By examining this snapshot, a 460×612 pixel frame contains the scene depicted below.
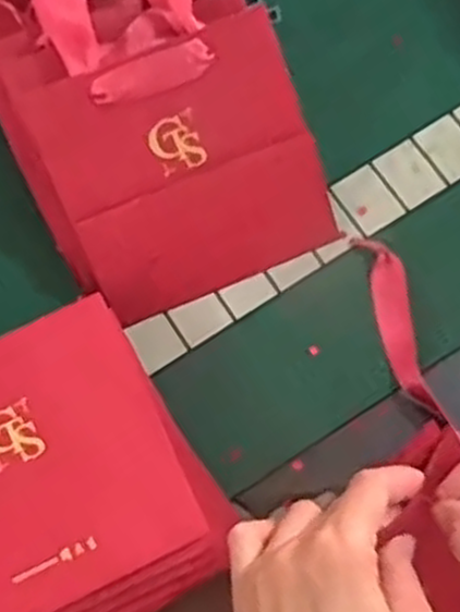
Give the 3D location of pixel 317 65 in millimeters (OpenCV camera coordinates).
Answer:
(56, -154, 538)

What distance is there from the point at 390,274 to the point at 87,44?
0.684ft

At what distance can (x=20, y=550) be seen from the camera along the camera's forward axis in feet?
1.336

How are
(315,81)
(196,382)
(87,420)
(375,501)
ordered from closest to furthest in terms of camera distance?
(375,501)
(87,420)
(196,382)
(315,81)

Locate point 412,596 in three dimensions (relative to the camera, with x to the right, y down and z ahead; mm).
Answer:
(78, 124, 358)

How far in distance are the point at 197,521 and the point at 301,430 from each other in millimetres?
84

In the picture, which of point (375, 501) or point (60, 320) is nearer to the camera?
point (375, 501)

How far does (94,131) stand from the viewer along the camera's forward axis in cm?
44.2

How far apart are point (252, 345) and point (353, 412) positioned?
6.9 centimetres

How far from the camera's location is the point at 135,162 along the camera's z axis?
453 millimetres

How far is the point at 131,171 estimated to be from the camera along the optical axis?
1.489 feet

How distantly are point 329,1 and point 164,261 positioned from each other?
21.6 centimetres

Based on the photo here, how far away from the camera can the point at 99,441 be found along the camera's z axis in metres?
0.424

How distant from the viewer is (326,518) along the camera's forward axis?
0.343 meters

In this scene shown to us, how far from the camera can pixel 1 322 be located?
49.5cm

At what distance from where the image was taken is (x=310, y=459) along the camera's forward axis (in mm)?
463

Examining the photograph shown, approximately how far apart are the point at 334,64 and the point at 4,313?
0.256 m

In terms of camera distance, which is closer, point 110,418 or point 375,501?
point 375,501

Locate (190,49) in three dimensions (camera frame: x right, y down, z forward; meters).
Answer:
(-0.021, -0.135, 0.443)

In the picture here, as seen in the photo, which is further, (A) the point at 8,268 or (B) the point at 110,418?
(A) the point at 8,268

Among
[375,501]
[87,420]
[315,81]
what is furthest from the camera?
[315,81]

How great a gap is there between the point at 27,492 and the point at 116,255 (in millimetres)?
134

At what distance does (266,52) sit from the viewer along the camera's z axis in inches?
17.61
